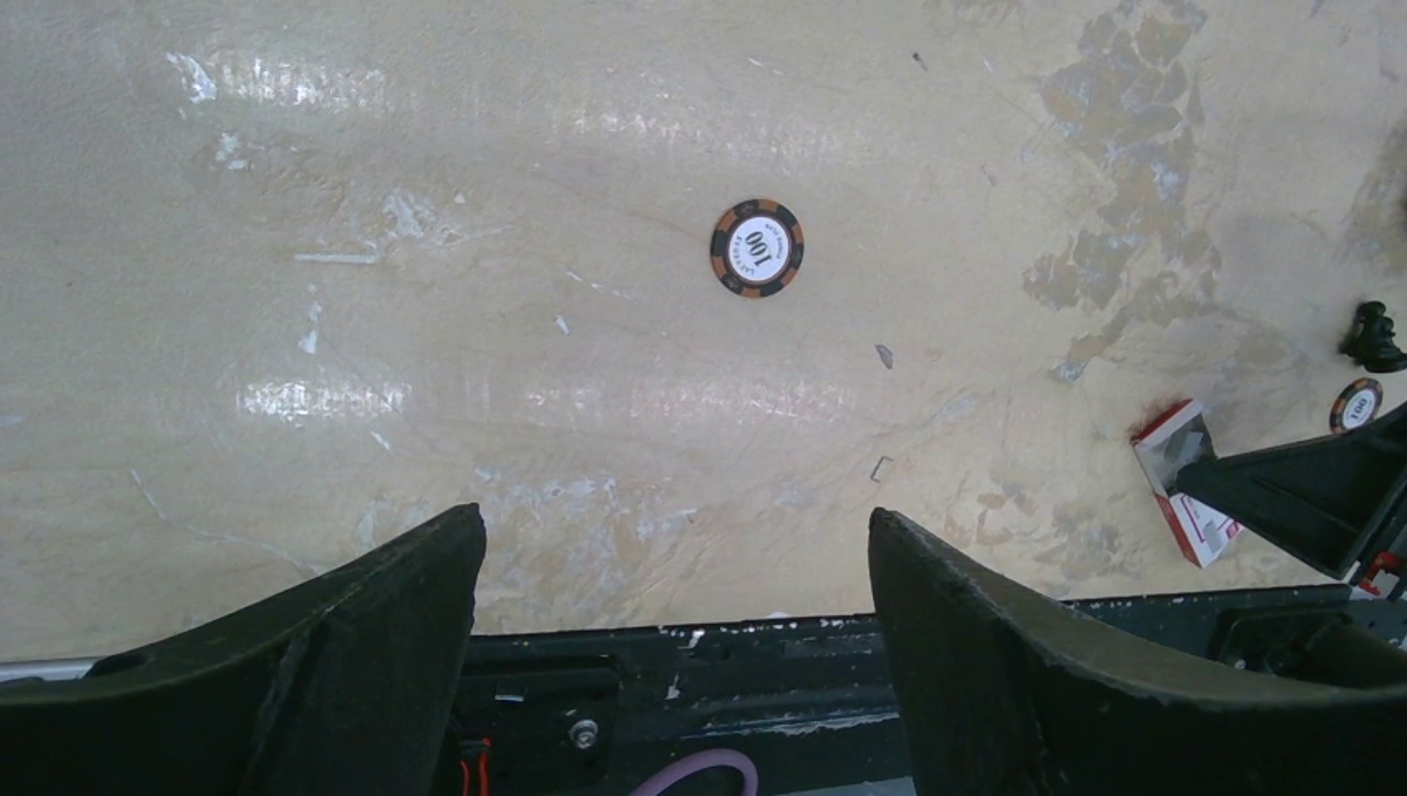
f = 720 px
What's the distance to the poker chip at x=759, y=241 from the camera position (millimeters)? Estimated at 291 millimeters.
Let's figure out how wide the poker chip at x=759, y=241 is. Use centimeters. Best guess: 4.0 centimeters.
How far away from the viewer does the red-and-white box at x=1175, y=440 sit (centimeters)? Its depth is about 40.4 centimeters.
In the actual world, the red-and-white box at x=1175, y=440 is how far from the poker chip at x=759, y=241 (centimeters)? Looks like 28.4 centimeters.
